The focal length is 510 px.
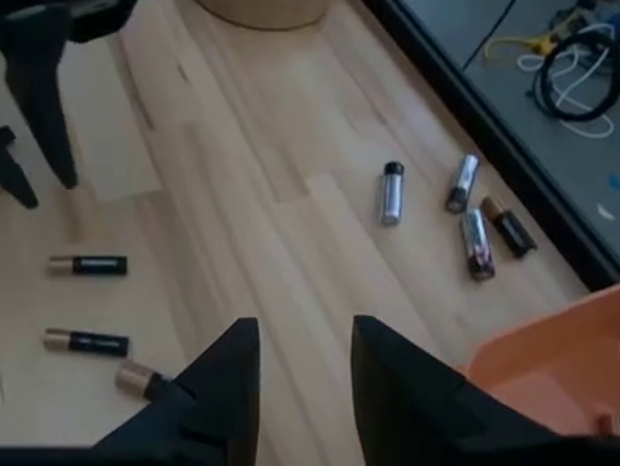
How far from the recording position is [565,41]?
200.8 centimetres

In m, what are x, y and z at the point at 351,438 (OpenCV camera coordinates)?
(0.021, 0.107, 0.270)

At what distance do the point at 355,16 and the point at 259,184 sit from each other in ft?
0.75

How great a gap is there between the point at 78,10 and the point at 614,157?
205.6cm

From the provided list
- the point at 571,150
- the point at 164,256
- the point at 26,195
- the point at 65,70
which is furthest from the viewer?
the point at 571,150

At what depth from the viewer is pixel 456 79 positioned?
1.453ft

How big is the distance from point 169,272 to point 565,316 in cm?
20.6

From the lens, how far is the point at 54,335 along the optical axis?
0.816 ft

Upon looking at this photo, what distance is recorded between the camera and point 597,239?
1.234 feet

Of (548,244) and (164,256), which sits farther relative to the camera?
(548,244)

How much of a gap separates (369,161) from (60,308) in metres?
0.23

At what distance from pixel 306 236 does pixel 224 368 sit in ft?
0.84

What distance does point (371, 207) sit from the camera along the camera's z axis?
363mm

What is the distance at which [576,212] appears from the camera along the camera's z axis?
1.262 ft

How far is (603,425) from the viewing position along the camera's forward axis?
0.31m

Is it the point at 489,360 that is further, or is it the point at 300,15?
the point at 300,15

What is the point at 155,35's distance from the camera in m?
0.40

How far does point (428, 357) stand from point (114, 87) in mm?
342

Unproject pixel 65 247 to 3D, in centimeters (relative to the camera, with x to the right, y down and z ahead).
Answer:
(-14.2, 0.8, 28.3)

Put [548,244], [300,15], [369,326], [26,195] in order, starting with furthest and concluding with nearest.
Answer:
[300,15]
[548,244]
[26,195]
[369,326]

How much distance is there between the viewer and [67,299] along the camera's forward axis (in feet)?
0.87

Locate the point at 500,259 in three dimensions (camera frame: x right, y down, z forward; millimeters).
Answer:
(128, 19, 368)
